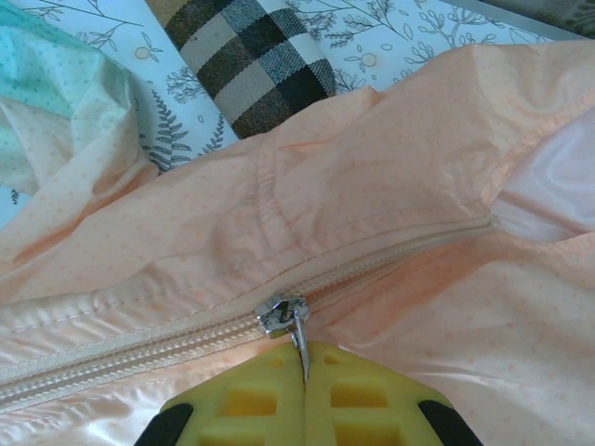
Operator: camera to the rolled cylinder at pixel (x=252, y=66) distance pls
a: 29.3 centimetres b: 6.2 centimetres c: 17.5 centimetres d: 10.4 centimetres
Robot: c: 17.5 centimetres
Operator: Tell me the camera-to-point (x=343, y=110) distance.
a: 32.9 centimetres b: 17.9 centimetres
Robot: b: 17.9 centimetres
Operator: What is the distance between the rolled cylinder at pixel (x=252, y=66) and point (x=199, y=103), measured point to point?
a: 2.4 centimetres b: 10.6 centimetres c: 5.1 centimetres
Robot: c: 5.1 centimetres
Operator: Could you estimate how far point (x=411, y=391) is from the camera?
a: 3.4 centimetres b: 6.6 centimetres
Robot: b: 6.6 centimetres
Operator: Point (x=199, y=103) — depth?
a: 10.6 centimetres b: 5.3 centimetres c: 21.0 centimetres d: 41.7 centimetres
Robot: c: 21.0 centimetres
